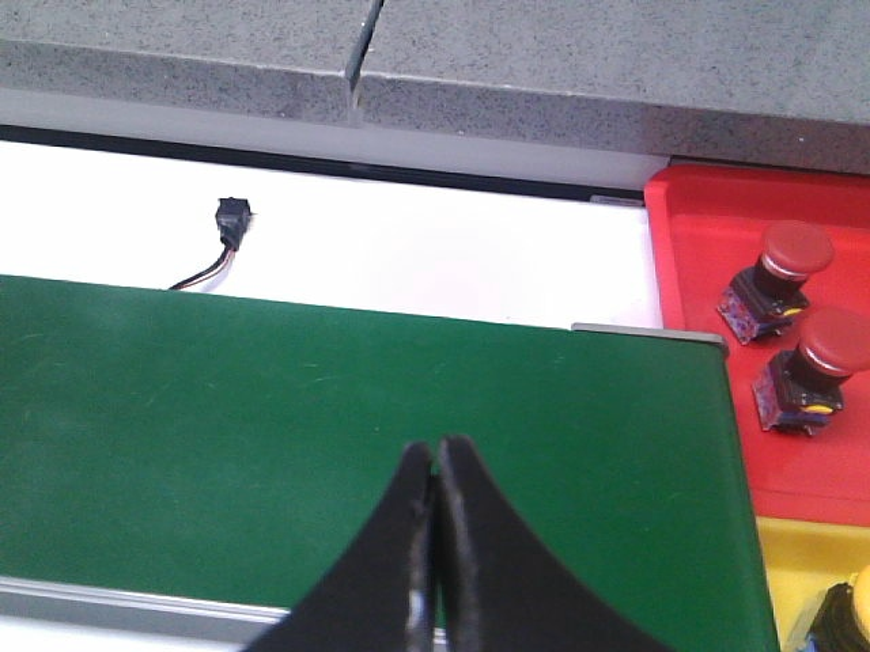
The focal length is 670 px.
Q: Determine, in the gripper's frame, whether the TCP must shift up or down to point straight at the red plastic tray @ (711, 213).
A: Down
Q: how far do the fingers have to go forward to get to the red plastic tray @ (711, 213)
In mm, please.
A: 378 mm
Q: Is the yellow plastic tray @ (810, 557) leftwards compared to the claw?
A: No
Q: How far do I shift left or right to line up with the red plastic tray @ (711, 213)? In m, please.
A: Right: 0.194 m
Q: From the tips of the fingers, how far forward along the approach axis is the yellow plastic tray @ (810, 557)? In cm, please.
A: 17.0 cm
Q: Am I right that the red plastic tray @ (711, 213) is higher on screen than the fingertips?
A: Yes
